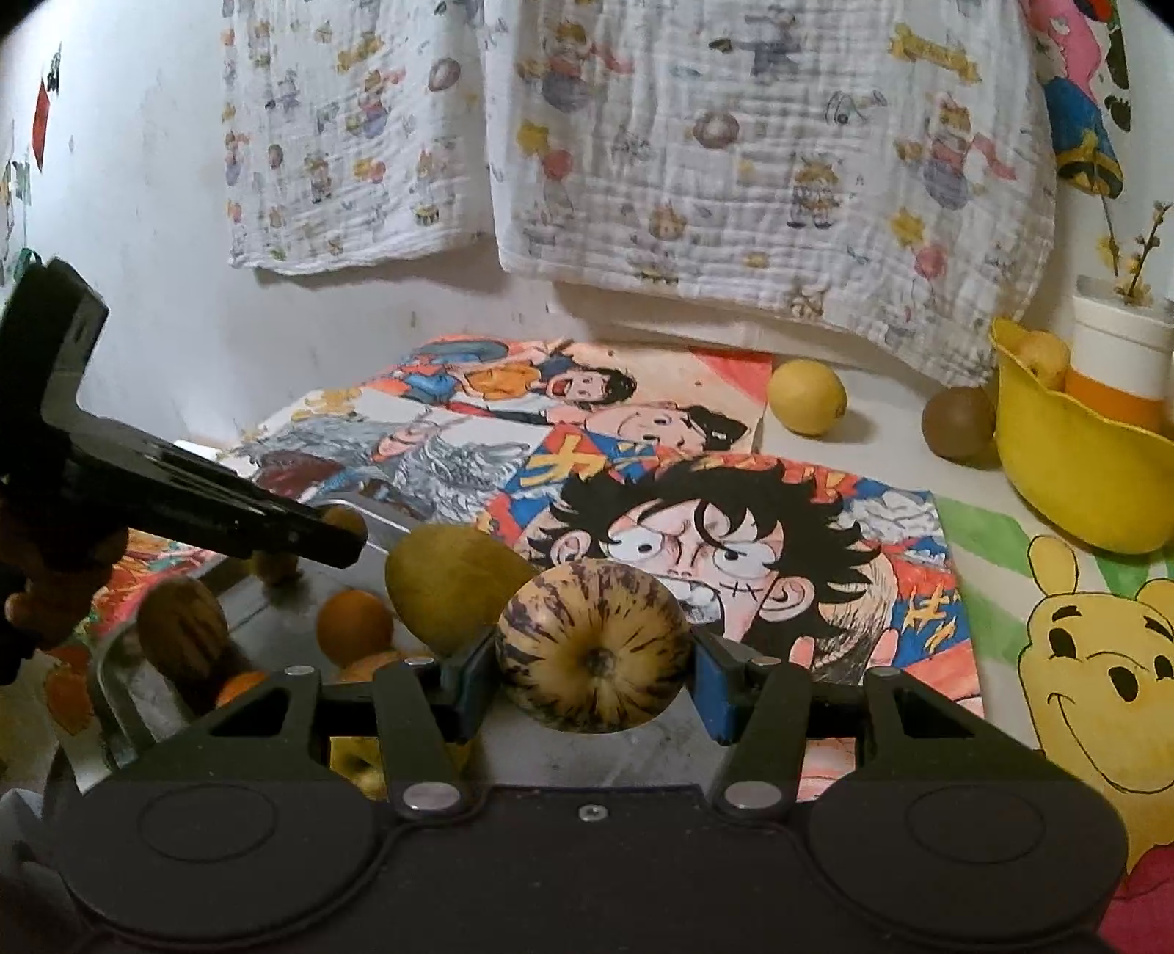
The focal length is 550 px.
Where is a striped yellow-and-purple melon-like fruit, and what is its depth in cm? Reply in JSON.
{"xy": [593, 646], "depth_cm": 12.0}
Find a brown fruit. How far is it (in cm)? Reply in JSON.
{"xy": [180, 624], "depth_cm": 19.1}
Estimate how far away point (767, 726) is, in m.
0.071
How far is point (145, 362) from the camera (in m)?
1.000
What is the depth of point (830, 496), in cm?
31.3
